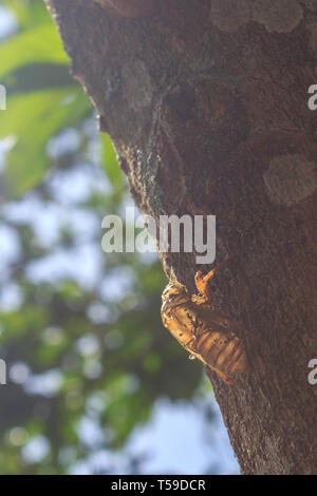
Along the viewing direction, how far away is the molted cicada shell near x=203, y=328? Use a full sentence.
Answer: The molted cicada shell near x=203, y=328 lies at roughly 21.6cm from the camera.
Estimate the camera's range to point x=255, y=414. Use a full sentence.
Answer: The depth of point x=255, y=414 is 18.9cm.
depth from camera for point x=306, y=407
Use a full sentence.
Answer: The depth at point x=306, y=407 is 18.1cm.
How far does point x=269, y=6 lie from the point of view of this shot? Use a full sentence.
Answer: From the lens, point x=269, y=6 is about 21.2cm away.
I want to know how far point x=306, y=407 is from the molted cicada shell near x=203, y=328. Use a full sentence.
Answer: The estimated distance from the molted cicada shell near x=203, y=328 to point x=306, y=407 is 4.3cm.
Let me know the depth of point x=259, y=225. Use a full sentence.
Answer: Point x=259, y=225 sits 19.4cm from the camera.
